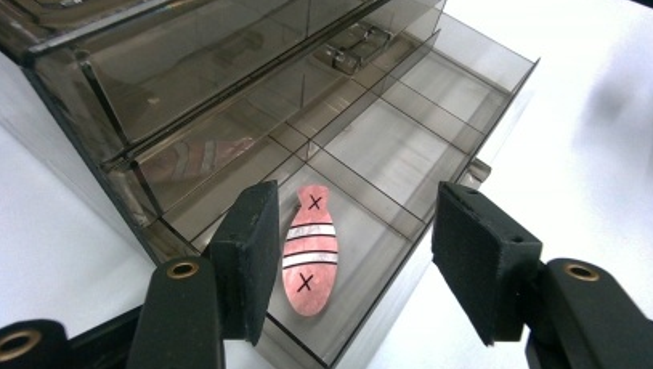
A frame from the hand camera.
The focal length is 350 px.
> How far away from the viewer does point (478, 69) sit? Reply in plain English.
Somewhere near 0.240m.
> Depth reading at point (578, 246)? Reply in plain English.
0.177m from the camera.
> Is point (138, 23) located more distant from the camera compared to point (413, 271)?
No
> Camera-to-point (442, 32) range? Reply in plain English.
Looks like 0.240m.
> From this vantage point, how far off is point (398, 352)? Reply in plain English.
The camera is 0.137m from point (398, 352).
